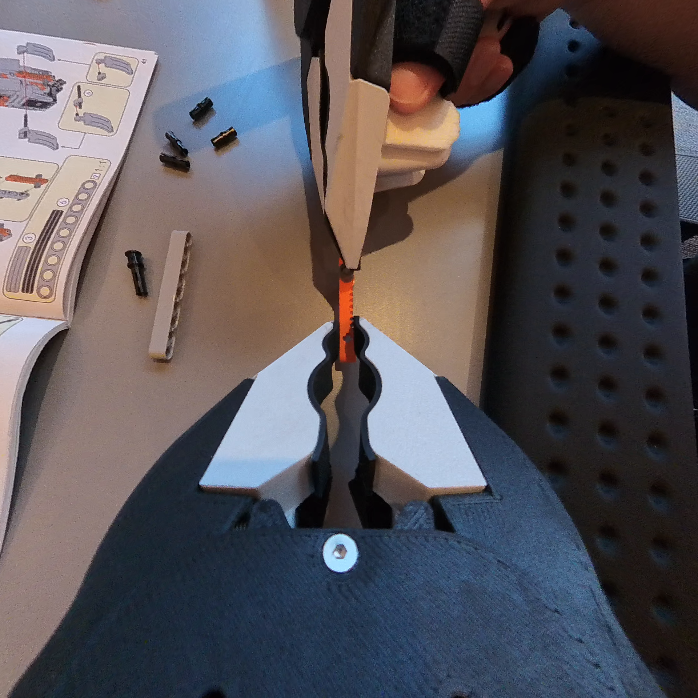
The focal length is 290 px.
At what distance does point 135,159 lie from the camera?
17.5 centimetres

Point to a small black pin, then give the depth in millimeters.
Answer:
[345,271], 144 millimeters

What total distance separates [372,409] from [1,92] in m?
0.290

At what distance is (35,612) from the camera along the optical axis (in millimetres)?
124

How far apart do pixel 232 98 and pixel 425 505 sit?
9.81 inches

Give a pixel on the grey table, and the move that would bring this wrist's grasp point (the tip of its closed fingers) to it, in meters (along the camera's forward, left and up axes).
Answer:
(245, 245), offset (0.015, 0.059, 0.045)

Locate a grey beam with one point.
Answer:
(170, 298)

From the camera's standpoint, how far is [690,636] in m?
0.119

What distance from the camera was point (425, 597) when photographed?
1.77 inches

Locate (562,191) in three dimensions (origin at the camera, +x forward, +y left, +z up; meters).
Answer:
(0.167, -0.122, 0.090)

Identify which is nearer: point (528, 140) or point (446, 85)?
point (446, 85)

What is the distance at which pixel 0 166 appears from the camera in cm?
16.3

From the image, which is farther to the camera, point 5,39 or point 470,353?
point 5,39

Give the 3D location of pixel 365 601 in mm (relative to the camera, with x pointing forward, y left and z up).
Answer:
(45, -3, -39)

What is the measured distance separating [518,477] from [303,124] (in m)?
0.222

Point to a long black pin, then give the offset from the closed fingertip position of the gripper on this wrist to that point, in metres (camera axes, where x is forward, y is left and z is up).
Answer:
(136, 272), offset (0.001, 0.111, 0.026)

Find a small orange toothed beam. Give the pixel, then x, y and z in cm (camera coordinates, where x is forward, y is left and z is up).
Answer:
[345, 306], at (14.7, 0.2, 2.1)

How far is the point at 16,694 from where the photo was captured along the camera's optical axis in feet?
0.131

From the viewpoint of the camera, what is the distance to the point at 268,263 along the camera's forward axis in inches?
6.54

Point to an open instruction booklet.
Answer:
[56,170]

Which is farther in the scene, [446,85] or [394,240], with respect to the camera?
[394,240]

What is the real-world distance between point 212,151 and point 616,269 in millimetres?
239

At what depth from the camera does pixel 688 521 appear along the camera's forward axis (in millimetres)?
129
